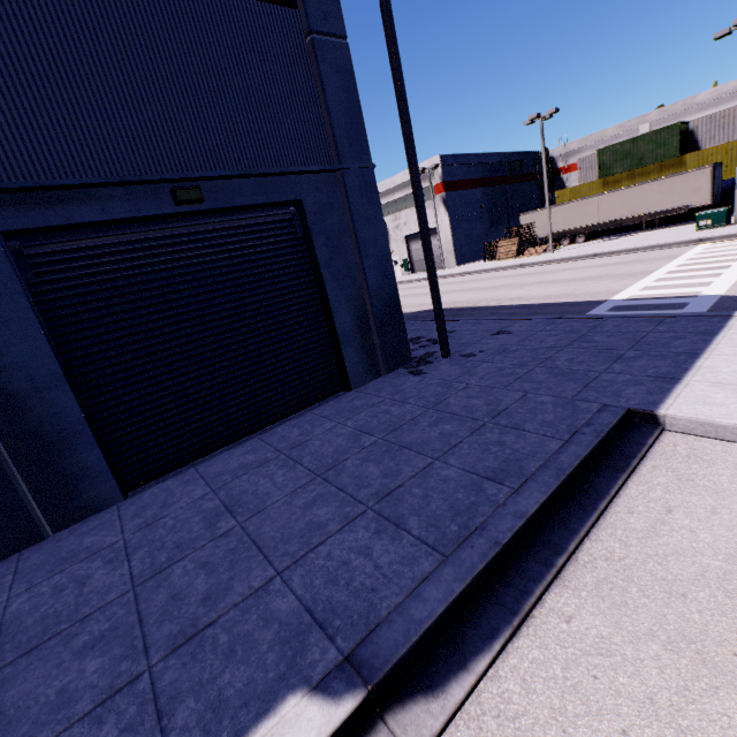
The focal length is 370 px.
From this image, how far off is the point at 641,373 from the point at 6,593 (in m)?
9.76

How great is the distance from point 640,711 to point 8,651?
5.60 metres

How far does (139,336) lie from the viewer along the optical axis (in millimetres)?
6566

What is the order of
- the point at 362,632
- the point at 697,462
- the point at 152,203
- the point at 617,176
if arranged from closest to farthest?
the point at 362,632 < the point at 697,462 < the point at 152,203 < the point at 617,176

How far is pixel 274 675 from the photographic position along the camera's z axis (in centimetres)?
289

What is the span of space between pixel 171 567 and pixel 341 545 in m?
2.10

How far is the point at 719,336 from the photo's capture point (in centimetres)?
706

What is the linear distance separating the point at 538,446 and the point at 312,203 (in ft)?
21.5

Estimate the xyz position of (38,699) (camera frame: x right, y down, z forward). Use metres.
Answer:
(-2.82, 2.83, 3.15)

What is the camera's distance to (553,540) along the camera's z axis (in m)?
3.74

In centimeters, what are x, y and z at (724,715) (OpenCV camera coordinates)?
(223, 217, 230)

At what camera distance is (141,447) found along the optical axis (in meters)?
6.73

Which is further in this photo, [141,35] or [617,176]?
[617,176]

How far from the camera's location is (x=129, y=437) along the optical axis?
6605mm

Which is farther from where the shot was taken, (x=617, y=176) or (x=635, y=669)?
(x=617, y=176)

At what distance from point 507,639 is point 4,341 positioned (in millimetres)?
7207

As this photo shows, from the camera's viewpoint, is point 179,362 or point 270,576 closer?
point 270,576

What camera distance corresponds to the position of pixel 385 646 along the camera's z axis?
289 cm

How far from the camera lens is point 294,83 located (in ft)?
24.7

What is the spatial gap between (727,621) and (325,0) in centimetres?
1118

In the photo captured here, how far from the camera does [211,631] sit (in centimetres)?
340

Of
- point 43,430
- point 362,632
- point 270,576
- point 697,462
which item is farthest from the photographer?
point 43,430

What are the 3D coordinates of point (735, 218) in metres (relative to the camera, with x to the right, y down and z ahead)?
(21.23, -8.70, 21.33)
